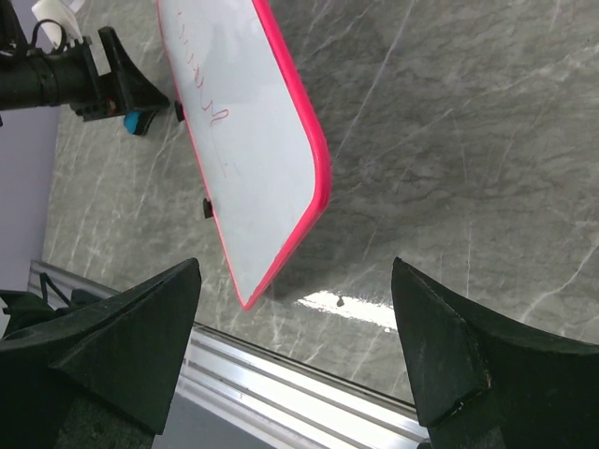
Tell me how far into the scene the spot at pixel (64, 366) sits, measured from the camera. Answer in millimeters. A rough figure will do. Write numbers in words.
Sixty-seven millimetres.
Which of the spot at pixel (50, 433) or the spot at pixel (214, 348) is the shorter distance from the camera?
The spot at pixel (50, 433).
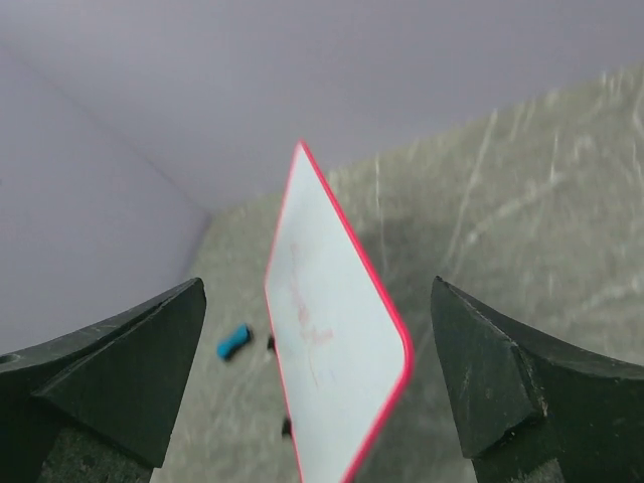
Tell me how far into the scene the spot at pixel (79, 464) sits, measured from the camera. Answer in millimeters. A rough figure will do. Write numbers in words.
Seventy-nine millimetres.
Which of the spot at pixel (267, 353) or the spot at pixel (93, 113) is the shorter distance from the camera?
The spot at pixel (267, 353).
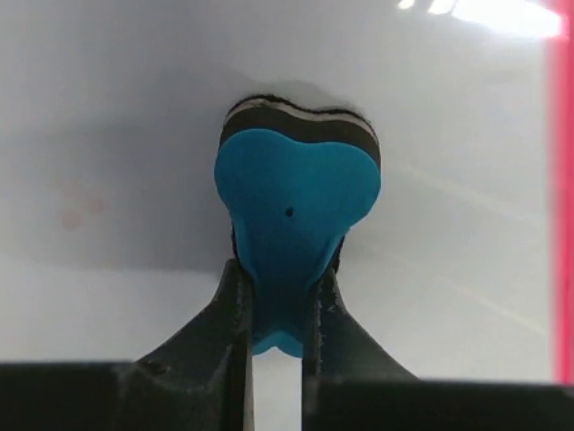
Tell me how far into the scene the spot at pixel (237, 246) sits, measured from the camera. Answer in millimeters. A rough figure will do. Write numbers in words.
One hundred thirty-two millimetres.
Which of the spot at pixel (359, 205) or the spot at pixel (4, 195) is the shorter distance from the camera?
The spot at pixel (359, 205).
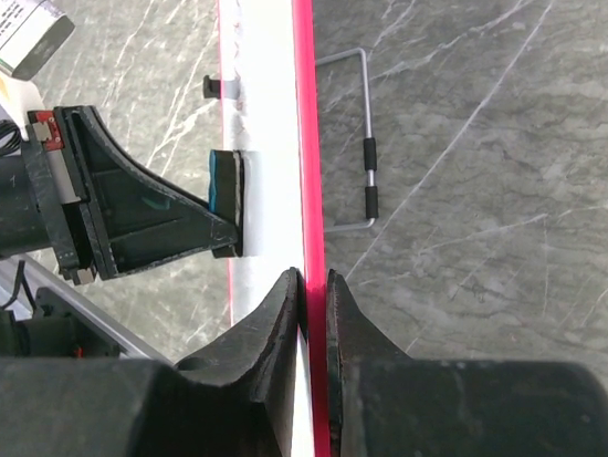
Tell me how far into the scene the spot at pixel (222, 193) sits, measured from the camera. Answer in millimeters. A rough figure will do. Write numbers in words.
Two hundred ninety-four millimetres.
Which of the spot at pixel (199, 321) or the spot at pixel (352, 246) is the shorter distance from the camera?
The spot at pixel (352, 246).
